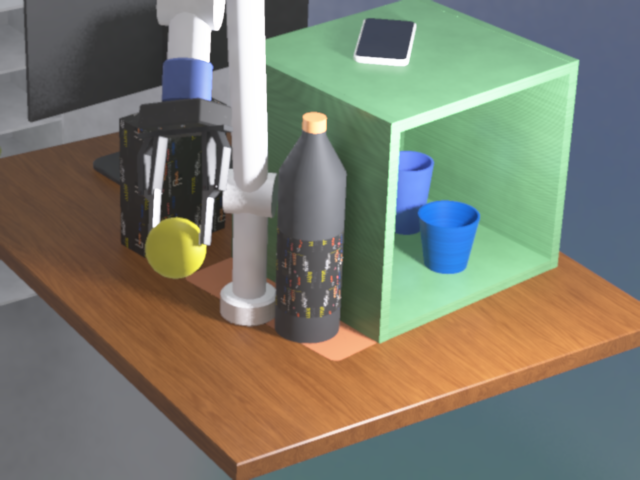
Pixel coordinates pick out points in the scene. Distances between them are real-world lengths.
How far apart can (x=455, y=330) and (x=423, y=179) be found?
27.2cm

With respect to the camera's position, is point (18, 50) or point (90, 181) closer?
point (90, 181)

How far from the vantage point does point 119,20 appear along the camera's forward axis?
2853 mm

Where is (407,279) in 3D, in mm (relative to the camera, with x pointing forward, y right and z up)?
(2705, 123, -56)

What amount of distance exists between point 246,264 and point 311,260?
0.109 meters

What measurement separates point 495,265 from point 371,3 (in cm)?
349.2

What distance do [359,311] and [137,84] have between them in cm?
57.7

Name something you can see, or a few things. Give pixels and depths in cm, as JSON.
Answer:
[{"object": "cup", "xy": [411, 190], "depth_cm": 278.5}]

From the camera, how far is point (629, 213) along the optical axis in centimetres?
486.5

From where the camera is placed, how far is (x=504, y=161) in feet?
9.140

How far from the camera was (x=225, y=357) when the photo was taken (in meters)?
2.530

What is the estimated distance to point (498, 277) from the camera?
271.9 centimetres

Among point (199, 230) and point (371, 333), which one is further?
point (371, 333)

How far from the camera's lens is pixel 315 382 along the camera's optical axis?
2.482m

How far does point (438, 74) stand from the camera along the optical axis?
2578 millimetres

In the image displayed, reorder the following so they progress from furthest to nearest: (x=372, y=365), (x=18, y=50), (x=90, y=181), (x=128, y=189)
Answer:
1. (x=18, y=50)
2. (x=90, y=181)
3. (x=128, y=189)
4. (x=372, y=365)

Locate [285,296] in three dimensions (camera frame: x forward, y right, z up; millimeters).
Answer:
(2548, -46, -75)

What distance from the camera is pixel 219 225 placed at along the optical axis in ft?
9.347
